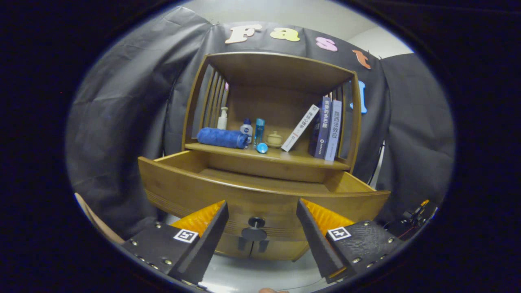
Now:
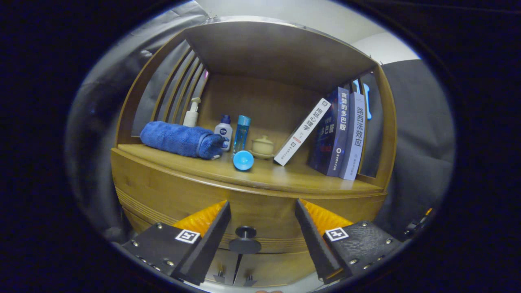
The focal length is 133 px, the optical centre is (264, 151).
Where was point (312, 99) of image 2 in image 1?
[309, 102]
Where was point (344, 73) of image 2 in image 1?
[331, 82]
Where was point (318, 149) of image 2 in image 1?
[312, 139]
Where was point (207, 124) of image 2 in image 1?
[233, 125]
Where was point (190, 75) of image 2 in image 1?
[218, 90]
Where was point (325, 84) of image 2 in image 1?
[318, 90]
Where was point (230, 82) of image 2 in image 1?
[247, 92]
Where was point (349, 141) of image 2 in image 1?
[329, 135]
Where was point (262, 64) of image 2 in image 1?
[269, 79]
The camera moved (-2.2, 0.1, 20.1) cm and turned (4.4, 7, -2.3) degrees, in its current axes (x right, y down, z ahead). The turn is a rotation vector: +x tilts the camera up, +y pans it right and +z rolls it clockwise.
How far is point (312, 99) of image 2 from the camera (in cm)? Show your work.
Same point in image 1: (309, 102)
Lens distortion: too large to triangulate
Depth ≈ 51.4 cm
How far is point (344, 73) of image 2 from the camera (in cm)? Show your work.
Same point in image 1: (331, 82)
Lens distortion: too large to triangulate
Depth ≈ 30.6 cm
